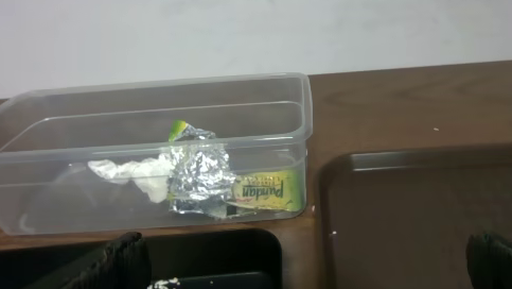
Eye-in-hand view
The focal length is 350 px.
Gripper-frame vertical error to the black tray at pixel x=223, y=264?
Down 0.15 m

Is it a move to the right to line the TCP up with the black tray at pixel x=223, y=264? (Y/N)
N

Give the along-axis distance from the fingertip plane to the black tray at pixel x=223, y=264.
Roughly 0.13 m

